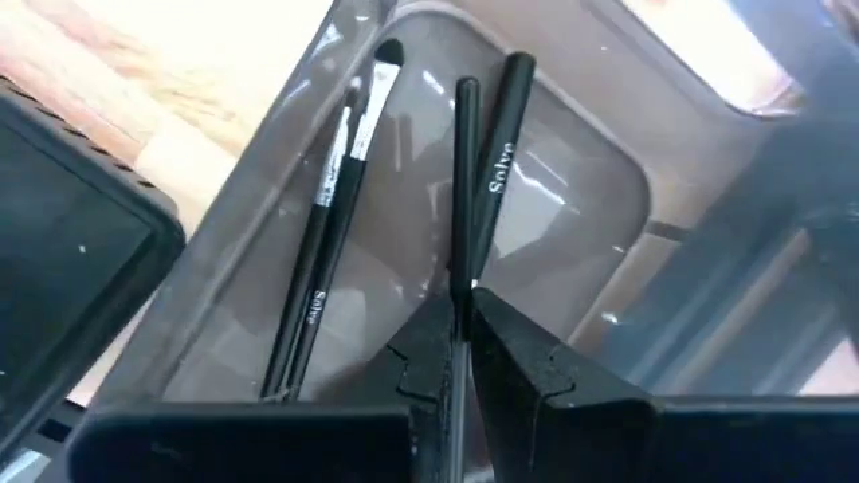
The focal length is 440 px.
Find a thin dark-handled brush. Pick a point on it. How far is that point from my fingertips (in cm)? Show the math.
Where the fingertips would meet: pixel (469, 313), depth ≈ 10.9 cm
Thin dark-handled brush: pixel (389, 61), depth ≈ 13.4 cm
Ahead = object depth - fingertip depth = 13.4 - 10.9 = 2.5 cm
Right of the fingertips ≈ -2.2 cm
Down from the fingertips ≈ -7.3 cm
Total distance = √(ahead² + right² + down²) = √(2.5² + (-2.2)² + (-7.3)²) = 8.0 cm
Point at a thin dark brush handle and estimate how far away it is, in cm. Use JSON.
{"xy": [517, 75], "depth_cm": 13.7}
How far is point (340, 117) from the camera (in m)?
0.135
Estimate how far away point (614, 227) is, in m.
0.163
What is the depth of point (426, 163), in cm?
14.4
